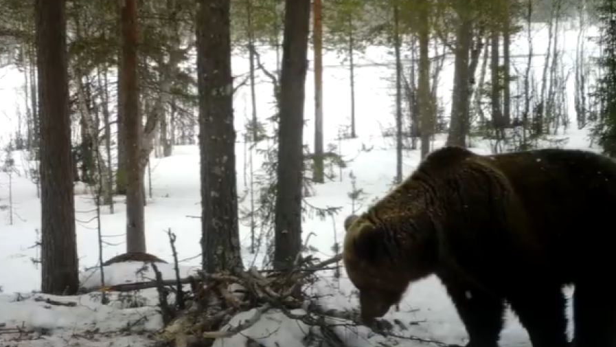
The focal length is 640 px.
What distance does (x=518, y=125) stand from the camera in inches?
484

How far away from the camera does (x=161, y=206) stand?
697 inches

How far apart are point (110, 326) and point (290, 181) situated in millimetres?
2619

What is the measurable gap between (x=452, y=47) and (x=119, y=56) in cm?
789

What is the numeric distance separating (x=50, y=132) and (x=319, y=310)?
3.81m

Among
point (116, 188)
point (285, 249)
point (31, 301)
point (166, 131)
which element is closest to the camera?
point (31, 301)

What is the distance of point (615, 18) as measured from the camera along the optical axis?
17350 mm

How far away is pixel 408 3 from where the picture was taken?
572 inches

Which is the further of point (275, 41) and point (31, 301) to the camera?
point (275, 41)

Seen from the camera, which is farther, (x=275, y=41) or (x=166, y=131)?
(x=166, y=131)

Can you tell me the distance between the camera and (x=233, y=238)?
665 centimetres

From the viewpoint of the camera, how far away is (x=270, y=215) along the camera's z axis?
9.62m

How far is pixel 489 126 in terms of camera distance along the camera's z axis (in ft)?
40.1

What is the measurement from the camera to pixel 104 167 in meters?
15.2

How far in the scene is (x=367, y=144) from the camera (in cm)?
2557

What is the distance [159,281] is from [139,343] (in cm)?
55

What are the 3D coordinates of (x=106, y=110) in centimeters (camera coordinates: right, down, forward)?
(-561, -175, 1767)

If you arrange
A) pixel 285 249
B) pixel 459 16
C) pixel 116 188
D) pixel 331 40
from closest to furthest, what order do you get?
pixel 285 249, pixel 459 16, pixel 116 188, pixel 331 40

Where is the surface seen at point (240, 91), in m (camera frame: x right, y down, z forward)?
(-2.61, -3.16, 24.78)

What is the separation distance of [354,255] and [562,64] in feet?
88.0

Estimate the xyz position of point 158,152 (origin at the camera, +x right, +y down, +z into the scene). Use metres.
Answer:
(-7.12, -0.98, 30.36)

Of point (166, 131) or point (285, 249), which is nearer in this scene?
point (285, 249)

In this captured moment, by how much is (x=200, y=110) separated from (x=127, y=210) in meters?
5.92
